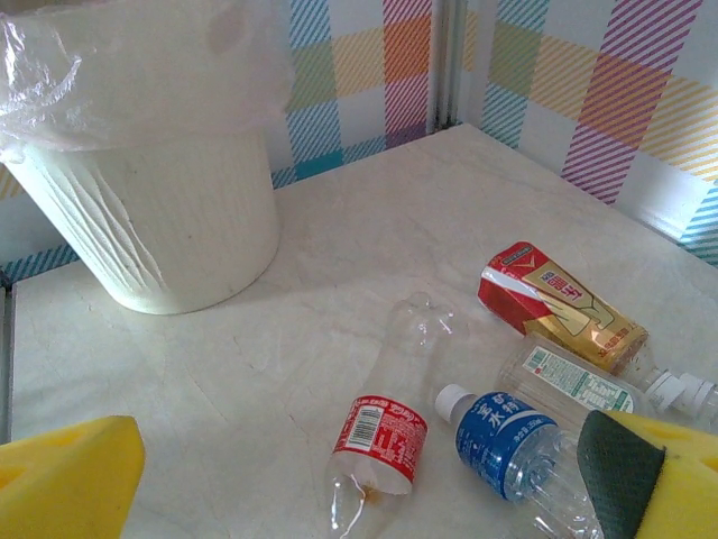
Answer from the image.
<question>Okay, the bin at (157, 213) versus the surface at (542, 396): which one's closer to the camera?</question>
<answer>The surface at (542, 396)</answer>
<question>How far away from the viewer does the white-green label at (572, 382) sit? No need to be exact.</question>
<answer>Roughly 0.33 m</answer>
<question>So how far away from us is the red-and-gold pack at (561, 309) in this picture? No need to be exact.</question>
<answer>Roughly 0.37 m</answer>
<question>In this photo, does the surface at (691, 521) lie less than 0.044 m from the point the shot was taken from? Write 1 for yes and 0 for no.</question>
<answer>0</answer>
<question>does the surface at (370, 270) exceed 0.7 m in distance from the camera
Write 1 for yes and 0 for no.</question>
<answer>0</answer>
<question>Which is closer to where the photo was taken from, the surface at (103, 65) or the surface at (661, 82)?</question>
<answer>The surface at (103, 65)</answer>
